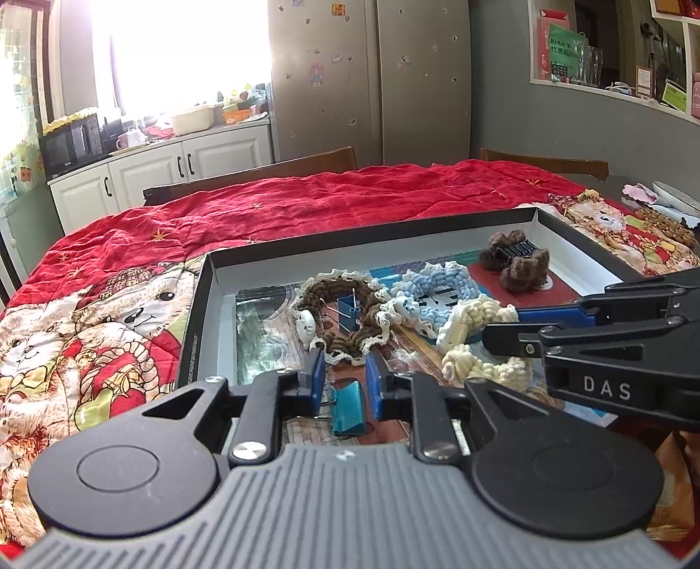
- pixel x=322, y=35 range from camera (centimetres): 102
- pixel x=484, y=45 vs pixel x=307, y=244 farther: pixel x=484, y=45
- camera depth of pixel x=389, y=313 (centimetres): 19
- proximity winner pixel x=375, y=184 vs pixel x=484, y=330: pixel x=484, y=330
- pixel x=301, y=242 z distance from camera (centimetres): 25
- measured distance pixel x=307, y=244 to pixel x=375, y=184 (centimetres): 26
- Euclidean pixel x=389, y=313–pixel x=322, y=35 (centimetres): 128
- est. distance pixel x=301, y=242 to pixel x=484, y=45 (centimetres): 155
